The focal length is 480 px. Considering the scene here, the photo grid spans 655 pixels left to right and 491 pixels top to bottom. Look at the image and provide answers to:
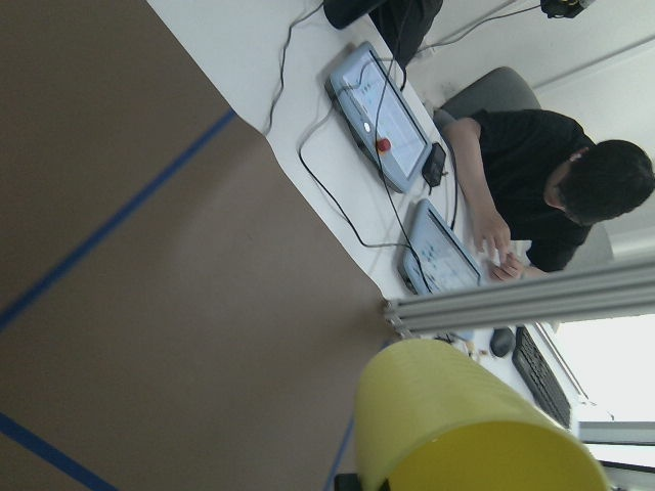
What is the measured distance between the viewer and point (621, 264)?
1.721ft

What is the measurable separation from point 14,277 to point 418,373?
32.8cm

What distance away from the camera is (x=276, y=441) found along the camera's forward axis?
52.0cm

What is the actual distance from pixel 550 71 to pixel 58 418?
245.1 cm

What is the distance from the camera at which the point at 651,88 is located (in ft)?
6.982

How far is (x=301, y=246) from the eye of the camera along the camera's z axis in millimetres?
617

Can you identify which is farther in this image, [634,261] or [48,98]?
[634,261]

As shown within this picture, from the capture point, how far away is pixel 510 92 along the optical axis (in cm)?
151.5

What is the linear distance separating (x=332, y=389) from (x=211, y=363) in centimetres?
18.5

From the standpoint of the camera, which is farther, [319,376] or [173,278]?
[319,376]

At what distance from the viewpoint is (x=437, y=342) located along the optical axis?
23.1 centimetres

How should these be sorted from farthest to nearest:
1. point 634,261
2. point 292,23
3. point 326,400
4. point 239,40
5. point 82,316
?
point 292,23
point 239,40
point 326,400
point 634,261
point 82,316

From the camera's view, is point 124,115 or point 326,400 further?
point 326,400

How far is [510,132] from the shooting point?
50.81 inches

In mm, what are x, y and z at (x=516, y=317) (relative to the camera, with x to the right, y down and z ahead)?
(243, 90, 613)

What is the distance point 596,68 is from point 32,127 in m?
2.383

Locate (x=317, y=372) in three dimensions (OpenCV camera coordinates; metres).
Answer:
(-0.013, 0.155, 0.590)

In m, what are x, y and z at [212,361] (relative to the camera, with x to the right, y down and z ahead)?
(-0.117, 0.115, 0.481)

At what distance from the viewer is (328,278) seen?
64.1cm

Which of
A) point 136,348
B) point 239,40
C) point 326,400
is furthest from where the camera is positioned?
point 239,40

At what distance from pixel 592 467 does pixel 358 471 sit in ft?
0.288

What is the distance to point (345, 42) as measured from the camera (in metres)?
1.017

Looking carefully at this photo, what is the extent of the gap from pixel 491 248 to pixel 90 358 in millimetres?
1069
